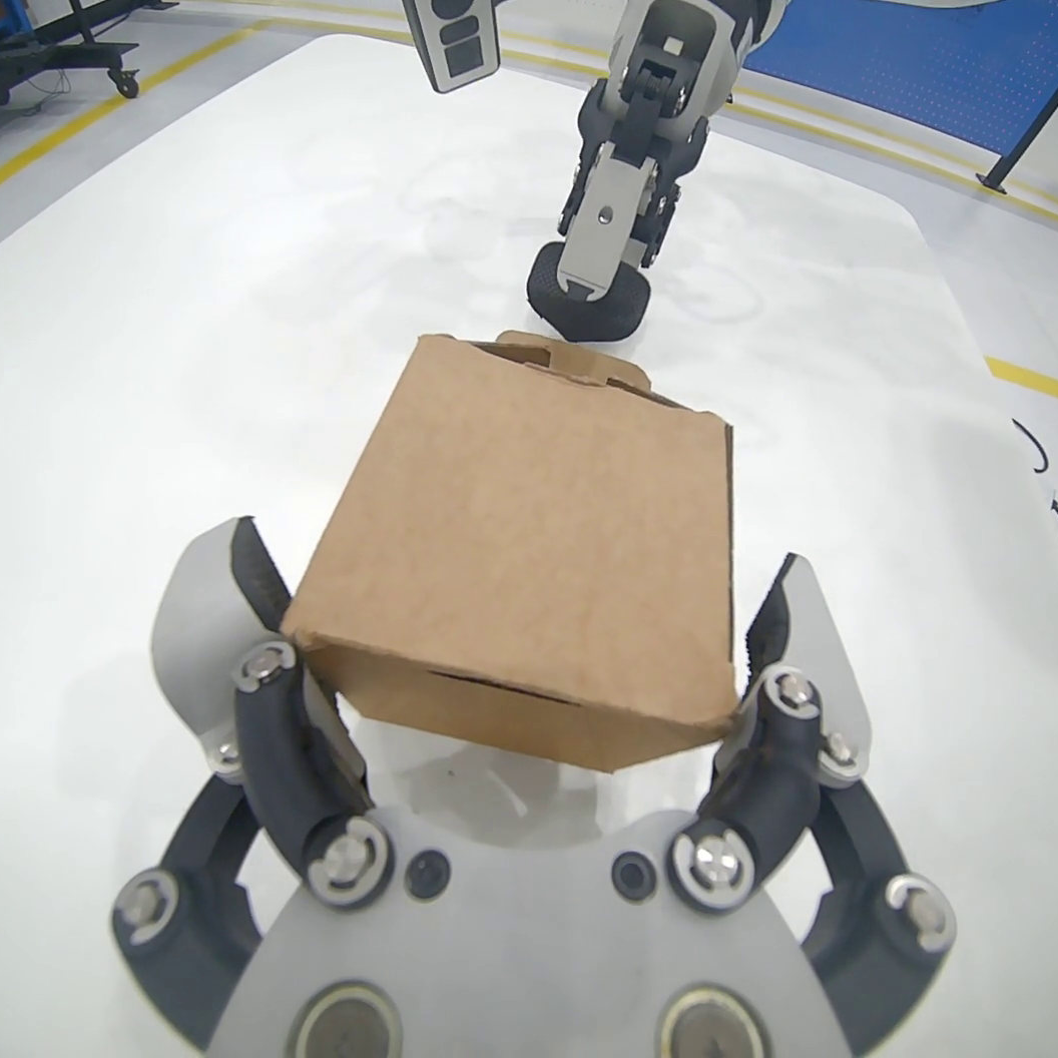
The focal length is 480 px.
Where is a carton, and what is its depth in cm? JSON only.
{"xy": [535, 560], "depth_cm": 8.9}
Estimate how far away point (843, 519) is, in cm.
22.3
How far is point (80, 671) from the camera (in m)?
0.138
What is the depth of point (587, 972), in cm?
4.9
